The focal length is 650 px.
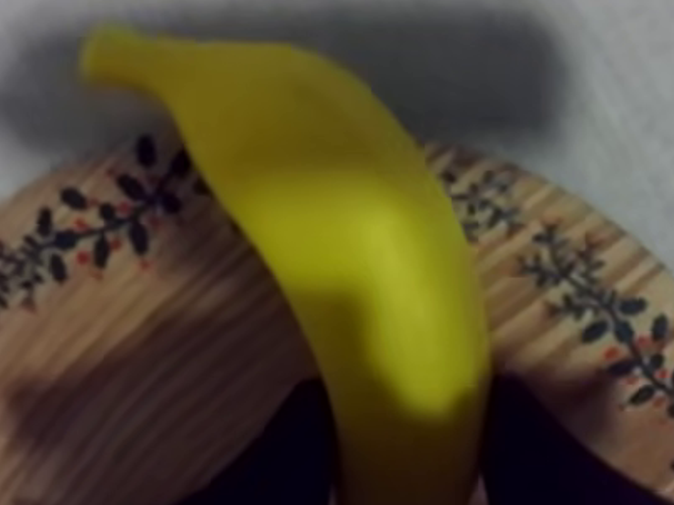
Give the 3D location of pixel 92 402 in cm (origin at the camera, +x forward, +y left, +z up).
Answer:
(17.2, 7.0, -4.2)

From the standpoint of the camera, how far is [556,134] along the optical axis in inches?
6.60

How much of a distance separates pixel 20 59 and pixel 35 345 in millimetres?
85

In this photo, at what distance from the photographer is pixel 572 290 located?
0.157 meters

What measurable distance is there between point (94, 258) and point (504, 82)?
0.394ft

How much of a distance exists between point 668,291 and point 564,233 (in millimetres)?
35

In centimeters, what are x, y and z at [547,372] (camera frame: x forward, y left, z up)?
(16.2, -5.5, -3.1)

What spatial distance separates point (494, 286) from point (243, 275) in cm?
6.4

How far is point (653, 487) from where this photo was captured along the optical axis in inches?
6.58

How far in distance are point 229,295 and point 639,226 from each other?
0.115 meters

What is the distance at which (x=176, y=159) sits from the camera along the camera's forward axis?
0.162 m

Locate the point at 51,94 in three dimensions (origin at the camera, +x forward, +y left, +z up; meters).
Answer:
(0.173, 0.084, 0.046)

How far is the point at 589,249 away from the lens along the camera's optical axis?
0.508 feet

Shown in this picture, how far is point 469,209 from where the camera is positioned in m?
0.154

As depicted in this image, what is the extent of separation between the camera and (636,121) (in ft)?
0.550

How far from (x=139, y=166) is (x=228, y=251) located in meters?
0.033

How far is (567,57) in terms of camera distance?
0.545ft

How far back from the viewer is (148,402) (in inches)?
6.77
